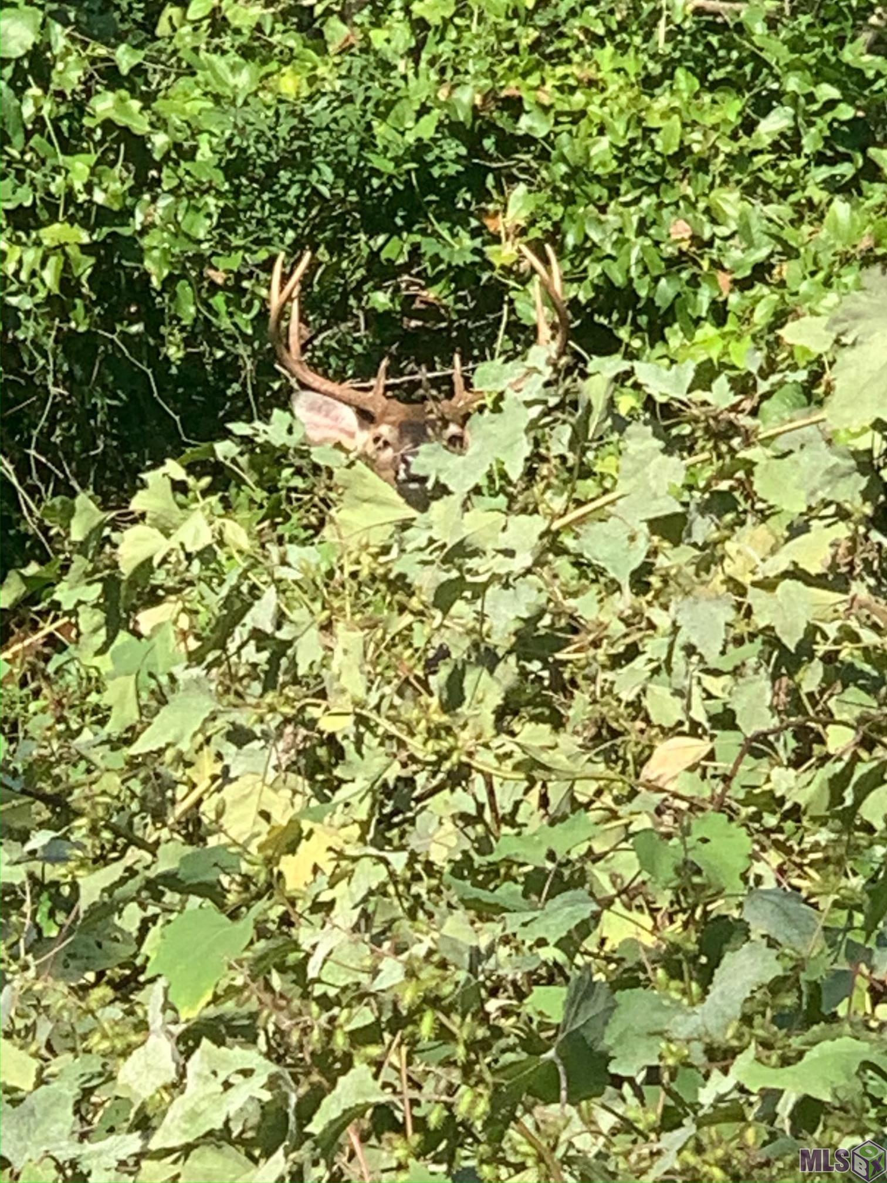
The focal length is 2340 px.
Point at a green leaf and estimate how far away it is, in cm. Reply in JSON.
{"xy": [214, 1092], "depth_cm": 267.3}
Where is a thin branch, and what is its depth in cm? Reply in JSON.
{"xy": [406, 1095], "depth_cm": 270.2}
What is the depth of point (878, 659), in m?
3.16
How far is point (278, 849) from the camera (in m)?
3.05
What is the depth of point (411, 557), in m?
3.33
